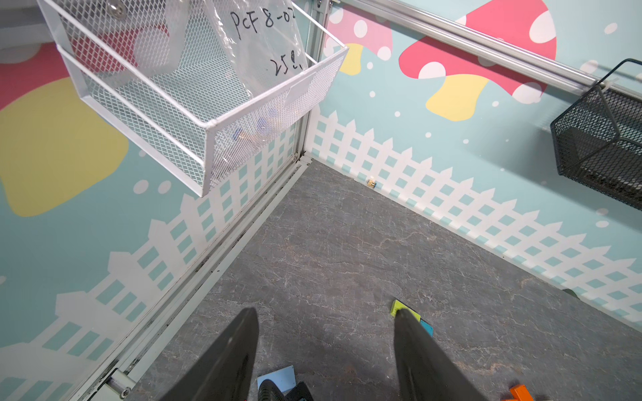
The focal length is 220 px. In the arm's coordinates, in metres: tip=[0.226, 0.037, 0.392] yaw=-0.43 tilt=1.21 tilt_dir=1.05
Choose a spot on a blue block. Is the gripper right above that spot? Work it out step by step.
Blue block: at (284, 379)
Spot straight below the gripper: (271, 388)
Error right in the picture ≈ 0.019 m
Error up in the picture ≈ 0.010 m
Picture right, in the arm's axes = (cos(yaw), sin(yaw)) = (cos(-0.43), sin(-0.43)) = (0.909, -0.417)
Picture up, in the arm's axes = (-sin(yaw), cos(yaw)) = (0.417, 0.909)
Move = error right * picture right + error up * picture up = 0.019 * (0.909, -0.417) + 0.010 * (0.417, 0.909) = (0.021, 0.001) m
Target = tip + move = (0.226, 0.037) + (0.021, 0.001) = (0.247, 0.038) m
Length of the move = sqrt(0.021^2 + 0.001^2) = 0.021 m
Lined up (within 0.02 m)? 0.021 >= 0.02, so no
